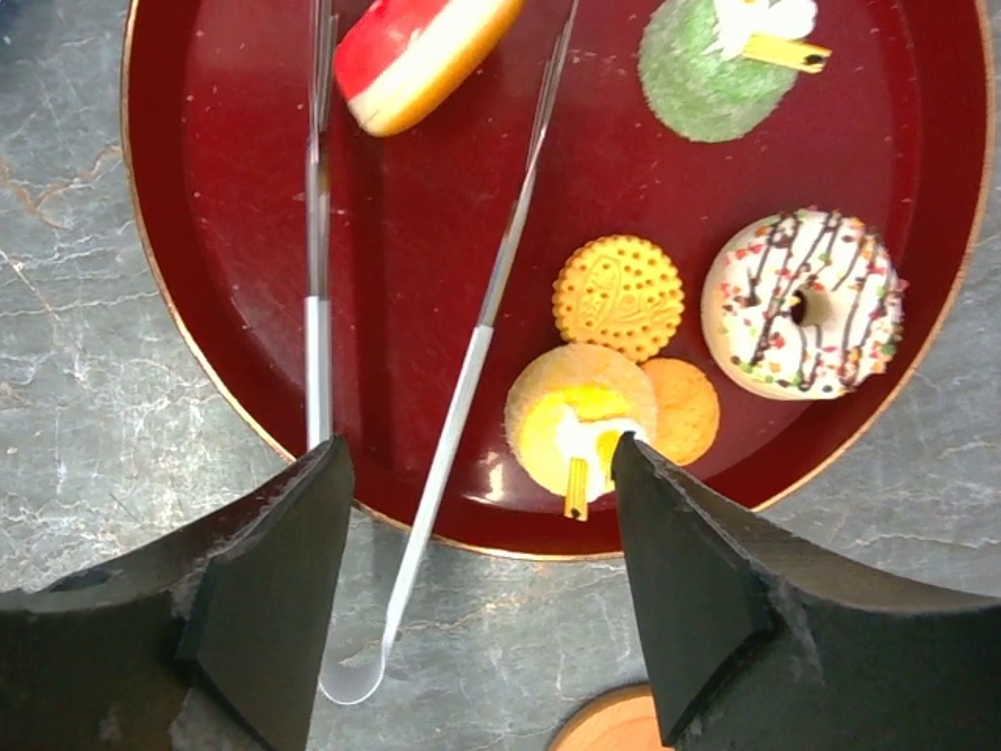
To guide a person at the camera from the yellow biscuit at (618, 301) to the red-iced doughnut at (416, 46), do I say go right or left?
left
From the camera's view, the red-iced doughnut is not on which side of the yellow biscuit: left or right?
right
